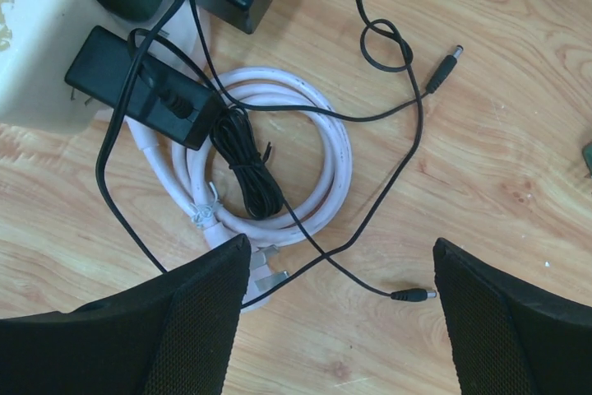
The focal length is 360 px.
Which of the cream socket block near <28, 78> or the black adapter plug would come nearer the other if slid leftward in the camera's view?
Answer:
The black adapter plug.
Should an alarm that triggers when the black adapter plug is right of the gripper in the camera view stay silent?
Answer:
Yes.
